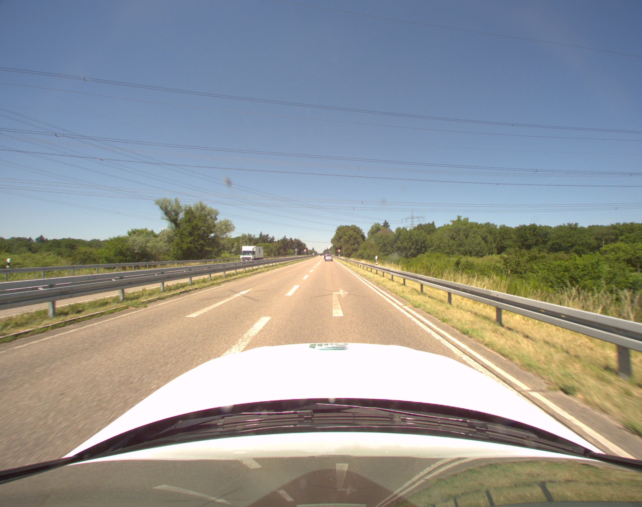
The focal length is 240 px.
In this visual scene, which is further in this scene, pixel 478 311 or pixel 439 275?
pixel 439 275

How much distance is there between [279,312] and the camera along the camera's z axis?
6.45m

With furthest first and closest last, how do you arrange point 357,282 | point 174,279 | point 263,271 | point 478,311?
point 263,271
point 357,282
point 174,279
point 478,311

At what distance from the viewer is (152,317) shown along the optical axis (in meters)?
6.11

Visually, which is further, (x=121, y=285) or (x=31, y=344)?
(x=121, y=285)

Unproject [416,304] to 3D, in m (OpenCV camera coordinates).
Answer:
(2.59, 1.48, 6.87)

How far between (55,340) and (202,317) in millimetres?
2466

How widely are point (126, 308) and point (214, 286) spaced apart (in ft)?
16.2

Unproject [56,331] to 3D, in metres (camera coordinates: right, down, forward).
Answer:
(-5.70, 1.66, 5.09)

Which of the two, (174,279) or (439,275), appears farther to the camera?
(439,275)

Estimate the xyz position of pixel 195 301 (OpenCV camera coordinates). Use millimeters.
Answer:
(-4320, 1633, 8006)

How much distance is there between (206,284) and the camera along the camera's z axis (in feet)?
40.0

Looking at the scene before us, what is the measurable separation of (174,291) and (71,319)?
4237 mm

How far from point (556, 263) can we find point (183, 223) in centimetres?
5804

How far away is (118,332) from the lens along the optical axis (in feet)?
16.1

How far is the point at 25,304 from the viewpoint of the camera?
525 cm

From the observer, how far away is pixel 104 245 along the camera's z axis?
43.9 meters

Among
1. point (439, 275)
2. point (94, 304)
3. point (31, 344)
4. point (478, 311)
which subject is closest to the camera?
point (31, 344)

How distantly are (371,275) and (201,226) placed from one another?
49.2 metres

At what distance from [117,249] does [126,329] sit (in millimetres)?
50922

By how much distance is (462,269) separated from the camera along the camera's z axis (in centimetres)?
2403

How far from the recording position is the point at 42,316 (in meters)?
5.85

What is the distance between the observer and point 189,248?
1996 inches
